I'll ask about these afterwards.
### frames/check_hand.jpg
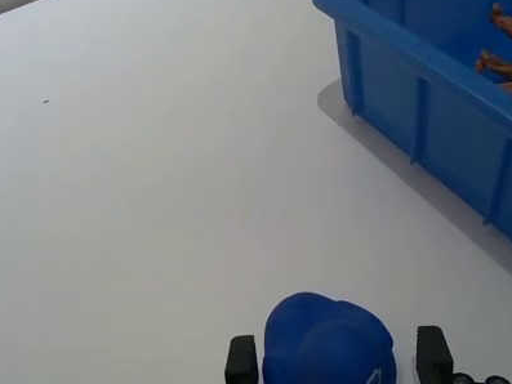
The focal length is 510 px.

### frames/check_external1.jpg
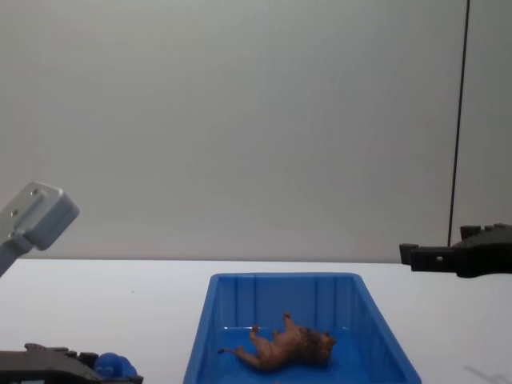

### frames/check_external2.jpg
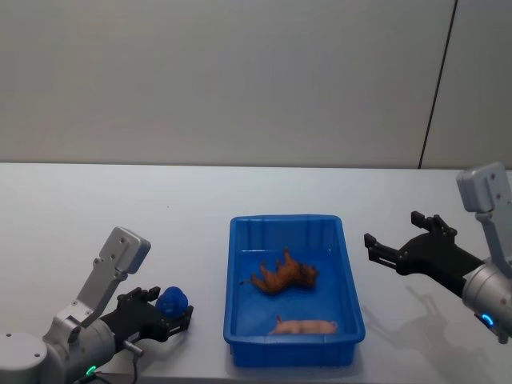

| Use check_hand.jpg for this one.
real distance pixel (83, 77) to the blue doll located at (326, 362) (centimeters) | 26.9 |
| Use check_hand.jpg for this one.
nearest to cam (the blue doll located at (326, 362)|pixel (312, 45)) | blue doll located at (326, 362) |
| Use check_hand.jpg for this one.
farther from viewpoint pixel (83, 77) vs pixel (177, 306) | pixel (83, 77) |
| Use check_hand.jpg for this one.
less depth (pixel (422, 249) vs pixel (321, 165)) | pixel (422, 249) |
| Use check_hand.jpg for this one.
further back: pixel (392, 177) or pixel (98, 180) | pixel (98, 180) |
